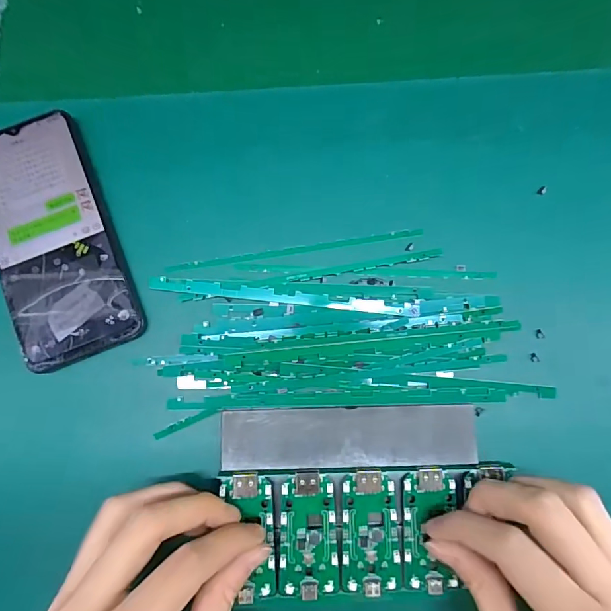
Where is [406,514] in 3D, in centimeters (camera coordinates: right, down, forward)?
(5.6, 11.6, 22.7)

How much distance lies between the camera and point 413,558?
0.224 metres

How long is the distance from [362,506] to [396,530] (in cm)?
2.3

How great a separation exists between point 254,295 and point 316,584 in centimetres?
16.5

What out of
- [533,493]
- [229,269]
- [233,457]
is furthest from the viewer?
[229,269]

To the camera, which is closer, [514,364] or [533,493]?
[533,493]

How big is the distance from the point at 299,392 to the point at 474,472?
0.354 ft

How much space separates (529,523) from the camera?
7.34 inches

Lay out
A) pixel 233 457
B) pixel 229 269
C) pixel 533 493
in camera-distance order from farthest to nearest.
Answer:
1. pixel 229 269
2. pixel 233 457
3. pixel 533 493

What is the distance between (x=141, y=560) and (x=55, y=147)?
0.246 metres

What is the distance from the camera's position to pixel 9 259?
25.2cm

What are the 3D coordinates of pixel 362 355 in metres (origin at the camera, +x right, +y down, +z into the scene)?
(0.034, 0.030, 0.248)

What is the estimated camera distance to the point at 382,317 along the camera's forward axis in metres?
0.253

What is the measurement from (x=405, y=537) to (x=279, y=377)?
112 millimetres

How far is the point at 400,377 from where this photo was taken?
0.250 m

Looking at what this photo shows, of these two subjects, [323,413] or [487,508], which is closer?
[487,508]

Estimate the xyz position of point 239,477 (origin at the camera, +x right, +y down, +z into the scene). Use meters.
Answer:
(-0.036, 0.094, 0.223)

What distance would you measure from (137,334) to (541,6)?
19.27 inches

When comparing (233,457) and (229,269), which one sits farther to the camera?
(229,269)

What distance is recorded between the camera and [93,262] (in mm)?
254

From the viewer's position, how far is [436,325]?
0.827 ft

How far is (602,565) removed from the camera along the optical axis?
6.79 inches

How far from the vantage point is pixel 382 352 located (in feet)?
0.817
